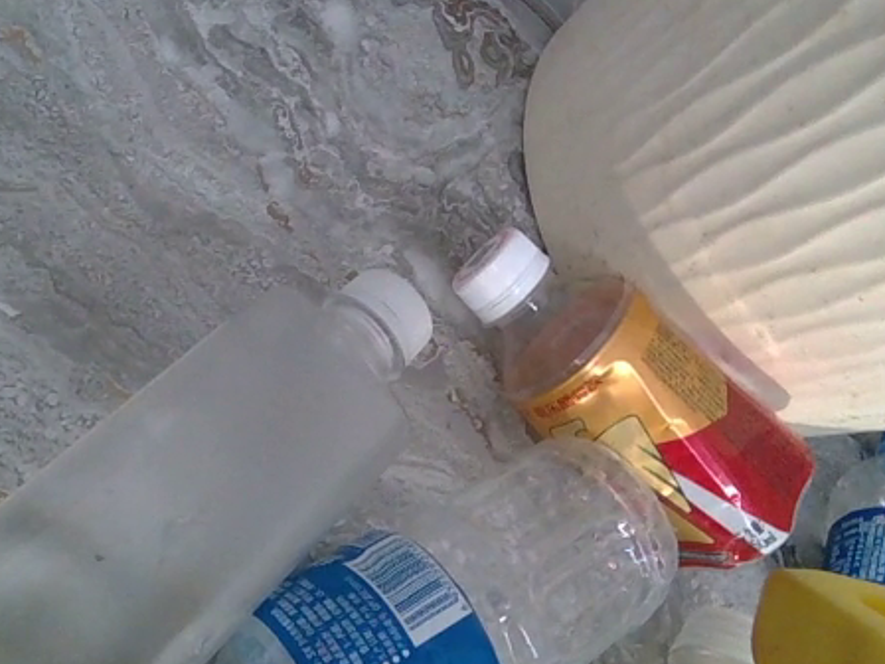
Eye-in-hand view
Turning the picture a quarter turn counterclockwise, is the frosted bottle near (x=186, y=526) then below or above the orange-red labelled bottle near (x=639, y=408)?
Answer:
below
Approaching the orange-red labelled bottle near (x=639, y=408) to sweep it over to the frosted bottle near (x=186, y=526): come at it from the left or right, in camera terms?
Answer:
right
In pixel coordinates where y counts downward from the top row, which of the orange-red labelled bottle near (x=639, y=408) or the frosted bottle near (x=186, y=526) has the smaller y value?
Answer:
the orange-red labelled bottle
